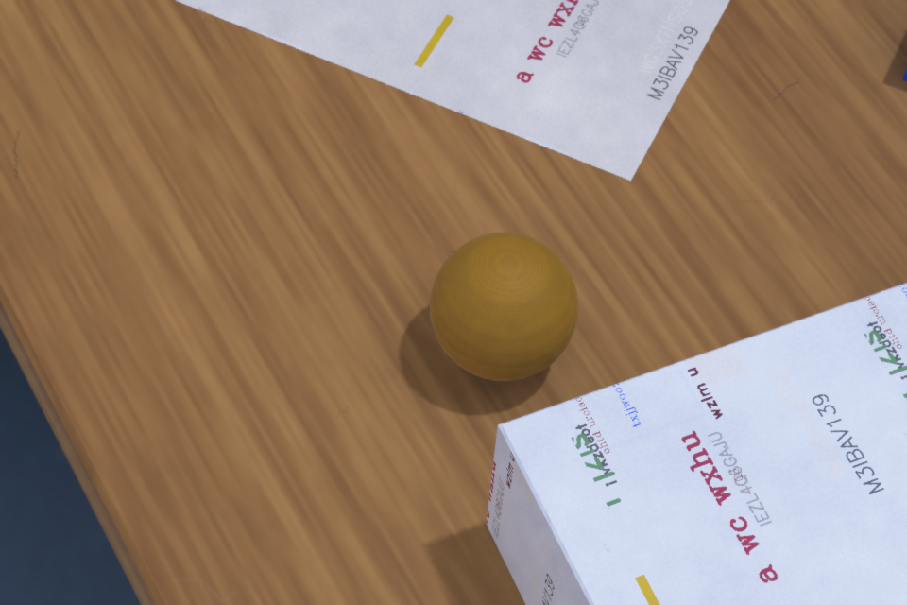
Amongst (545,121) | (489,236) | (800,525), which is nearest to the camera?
(800,525)

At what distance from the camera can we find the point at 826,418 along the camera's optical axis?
1.782 ft

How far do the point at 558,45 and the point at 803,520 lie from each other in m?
0.22

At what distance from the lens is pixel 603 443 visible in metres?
0.54

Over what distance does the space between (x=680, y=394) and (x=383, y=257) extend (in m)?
0.13

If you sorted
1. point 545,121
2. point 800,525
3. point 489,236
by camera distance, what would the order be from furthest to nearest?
1. point 545,121
2. point 489,236
3. point 800,525

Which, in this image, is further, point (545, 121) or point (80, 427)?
point (545, 121)

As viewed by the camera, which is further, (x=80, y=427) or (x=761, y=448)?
(x=80, y=427)

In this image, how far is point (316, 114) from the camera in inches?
26.16

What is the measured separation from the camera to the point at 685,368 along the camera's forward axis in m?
0.55

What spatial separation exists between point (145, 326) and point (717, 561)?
19.3cm

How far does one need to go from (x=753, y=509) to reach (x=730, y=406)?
1.22 inches

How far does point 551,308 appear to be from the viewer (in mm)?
582

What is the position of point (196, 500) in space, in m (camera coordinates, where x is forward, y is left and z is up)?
(0.583, 0.072, -0.055)

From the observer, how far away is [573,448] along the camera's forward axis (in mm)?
534

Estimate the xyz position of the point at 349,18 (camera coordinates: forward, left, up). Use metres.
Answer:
(0.688, 0.035, 0.094)

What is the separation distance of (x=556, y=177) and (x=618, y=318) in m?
0.06

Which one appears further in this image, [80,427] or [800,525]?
[80,427]

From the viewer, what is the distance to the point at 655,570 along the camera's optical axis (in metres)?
0.52

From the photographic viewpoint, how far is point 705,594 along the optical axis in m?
0.51

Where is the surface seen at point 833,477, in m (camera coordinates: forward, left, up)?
(0.533, -0.097, -0.045)

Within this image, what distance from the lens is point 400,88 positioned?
0.67 meters
